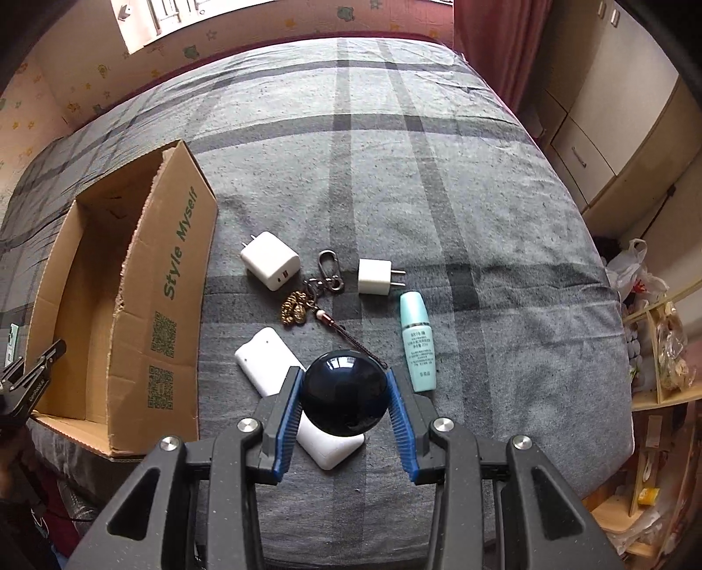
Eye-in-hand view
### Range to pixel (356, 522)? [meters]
0.178

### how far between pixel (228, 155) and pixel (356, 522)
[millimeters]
493

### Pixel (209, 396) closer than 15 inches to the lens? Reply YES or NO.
YES

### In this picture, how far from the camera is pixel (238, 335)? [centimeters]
24.6

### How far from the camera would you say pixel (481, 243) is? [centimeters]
27.0

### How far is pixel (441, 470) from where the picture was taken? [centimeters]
6.4

